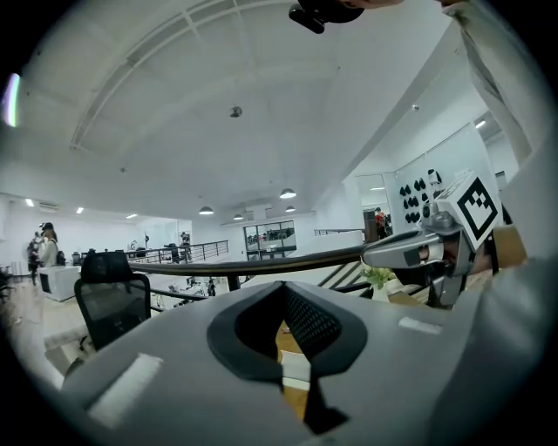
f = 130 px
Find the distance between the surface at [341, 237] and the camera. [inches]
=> 84.6 inches
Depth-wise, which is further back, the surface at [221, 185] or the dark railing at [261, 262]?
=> the surface at [221, 185]
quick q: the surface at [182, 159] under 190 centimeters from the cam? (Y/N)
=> N
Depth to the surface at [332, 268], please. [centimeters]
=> 200.3 centimeters
